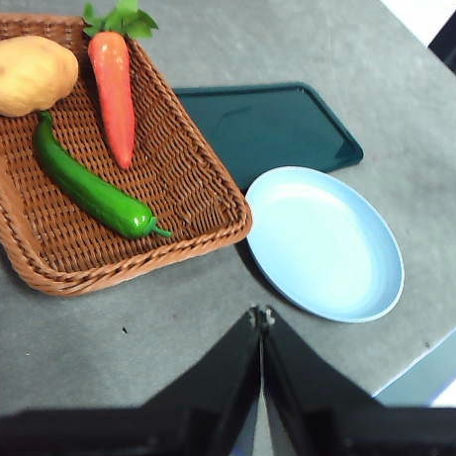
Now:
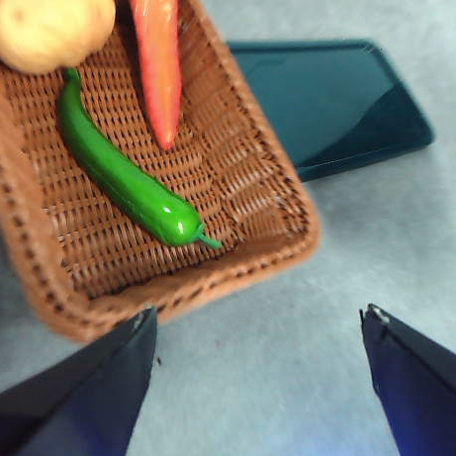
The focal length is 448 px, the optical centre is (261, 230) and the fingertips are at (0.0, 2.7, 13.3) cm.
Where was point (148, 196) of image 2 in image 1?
[109, 198]
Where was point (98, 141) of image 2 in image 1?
[67, 161]
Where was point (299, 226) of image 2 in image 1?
[235, 215]
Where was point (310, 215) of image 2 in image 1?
[243, 205]
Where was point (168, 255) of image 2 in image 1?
[128, 247]
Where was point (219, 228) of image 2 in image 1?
[172, 227]
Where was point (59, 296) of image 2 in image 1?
[37, 260]
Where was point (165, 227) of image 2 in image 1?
[123, 221]
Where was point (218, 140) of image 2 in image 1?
[167, 159]
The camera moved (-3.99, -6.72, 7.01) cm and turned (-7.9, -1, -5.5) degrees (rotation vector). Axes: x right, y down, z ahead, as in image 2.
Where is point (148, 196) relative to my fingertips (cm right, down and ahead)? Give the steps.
Same point in image 1: (109, 198)
Lens distortion: small
With the camera's turn undone = (109, 198) rotated by (7.9, 1, 5.5) degrees = (121, 121)
Disparity in y = 121 − 196 = -75 px
Pixels from centre = 121 − 230 = -109 px
Depth = (focal length × move down − pixels from centre × move ahead) ÷ disparity = (448 × (-6.72) − (-109) × 7.01) ÷ (-75) = (-3010.56 − (-764.09)) ÷ (-75) = -2246.47 ÷ (-75) = 30.0 cm
Right of the camera = (x − centre x) × depth ÷ focal length = (148 − 261) × 30.0 ÷ 448 = -7.6 cm
Down from the camera = (y − centre y) × depth ÷ focal length = (196 − 230) × 30.0 ÷ 448 = -2.3 cm
From the fingertips = (right, down, depth) − fingertips = (-7.6, -2.3, 30.0) − (0.0, 2.7, 13.3) = (-7.6, -5.0, 16.7) cm
Is that point where the fingertips would close? no
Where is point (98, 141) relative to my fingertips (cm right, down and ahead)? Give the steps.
Same point in image 1: (67, 161)
Lens distortion: small
With the camera's turn undone = (67, 161) rotated by (7.9, 1, 5.5) degrees = (80, 78)
Disparity in y = 78 − 141 = -63 px
Pixels from centre = 78 − 230 = -152 px
Depth = (focal length × move down − pixels from centre × move ahead) ÷ disparity = (448 × (-6.72) − (-152) × 7.01) ÷ (-63) = (-3010.56 − (-1065.52)) ÷ (-63) = -1945.04 ÷ (-63) = 30.9 cm
Right of the camera ≈ -11.1 cm
Down from the camera ≈ -6.0 cm
From the fingertips = (right, down, depth) − fingertips = (-11.1, -6.0, 30.9) − (0.0, 2.7, 13.3) = (-11.1, -8.7, 17.6) cm
Is that point where the fingertips would close? no
